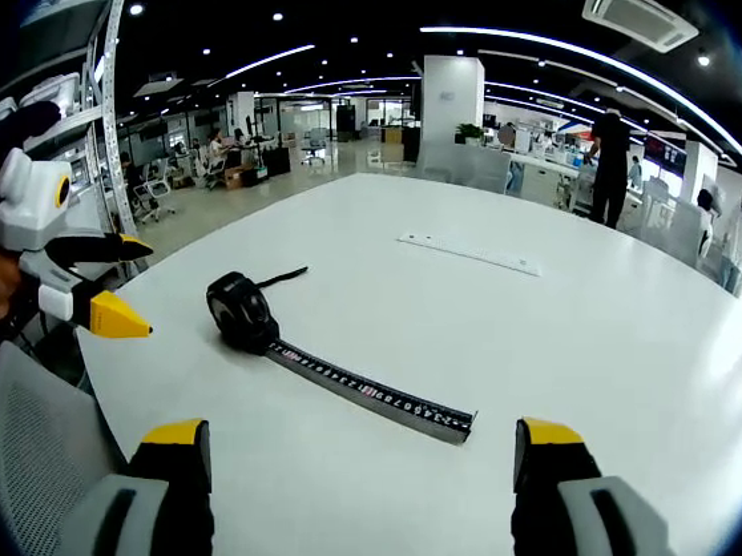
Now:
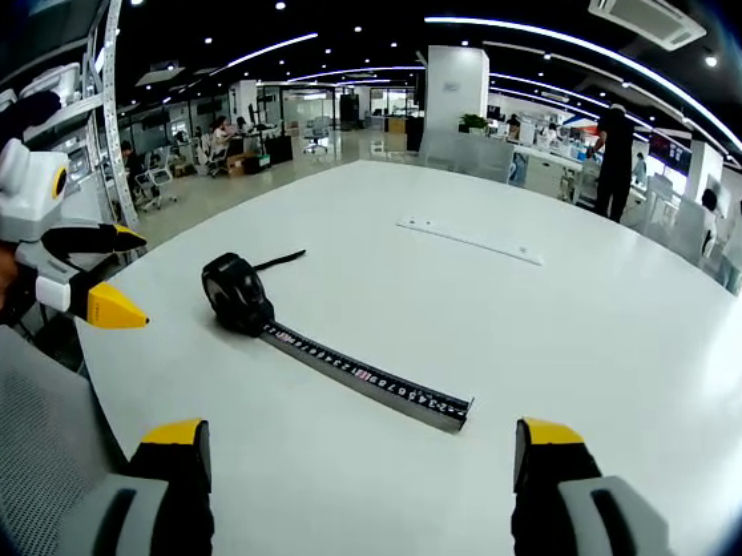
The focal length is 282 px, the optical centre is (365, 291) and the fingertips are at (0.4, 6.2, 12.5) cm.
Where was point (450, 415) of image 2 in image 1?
[454, 428]
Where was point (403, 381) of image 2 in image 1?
[408, 396]
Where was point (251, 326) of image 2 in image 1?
[257, 344]
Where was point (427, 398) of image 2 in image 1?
[432, 412]
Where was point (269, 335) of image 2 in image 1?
[275, 353]
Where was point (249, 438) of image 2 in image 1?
[256, 451]
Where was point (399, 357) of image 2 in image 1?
[403, 370]
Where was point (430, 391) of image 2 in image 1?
[435, 406]
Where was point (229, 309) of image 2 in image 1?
[234, 328]
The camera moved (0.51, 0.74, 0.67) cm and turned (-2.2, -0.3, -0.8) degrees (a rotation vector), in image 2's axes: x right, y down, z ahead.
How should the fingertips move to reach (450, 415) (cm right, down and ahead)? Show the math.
Same point in image 1: (454, 428)
Lens distortion: too large to triangulate
Depth by eye ≈ 20.9 cm
Right of the camera ≈ 7.0 cm
Down from the camera ≈ 10.3 cm
Offset = (right, down, depth) - fingertips = (7.0, 10.3, 20.9) - (0.4, 6.2, 12.5) = (6.6, 4.1, 8.4) cm
Between the fingers? no
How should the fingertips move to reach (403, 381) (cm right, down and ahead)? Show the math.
Same point in image 1: (408, 396)
Lens distortion: small
Without the rotation = (408, 396) rotated by (2.2, 0.3, 0.8) degrees = (408, 385)
Shift in x = 408 - 403 = 5 px, too small to triangulate
Depth by eye ≈ 24.3 cm
Right of the camera ≈ 3.4 cm
Down from the camera ≈ 8.1 cm
Offset = (right, down, depth) - fingertips = (3.4, 8.1, 24.3) - (0.4, 6.2, 12.5) = (3.0, 1.9, 11.8) cm
Between the fingers? no
